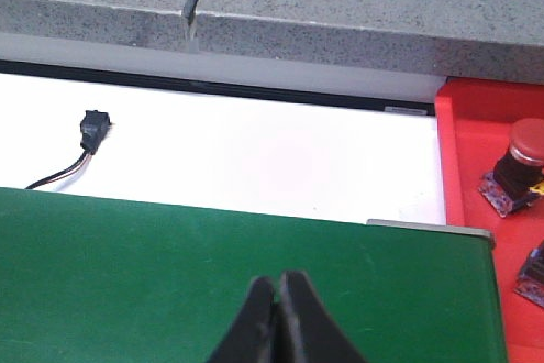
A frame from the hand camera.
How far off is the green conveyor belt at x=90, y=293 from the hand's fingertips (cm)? 22.3cm
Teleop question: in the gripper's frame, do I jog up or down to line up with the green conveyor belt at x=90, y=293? down
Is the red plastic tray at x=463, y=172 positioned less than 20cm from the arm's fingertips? nope
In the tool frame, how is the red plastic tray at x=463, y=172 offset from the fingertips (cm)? right by 15.3cm, down by 9.0cm, forward by 32.7cm
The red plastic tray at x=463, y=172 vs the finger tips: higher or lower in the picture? higher
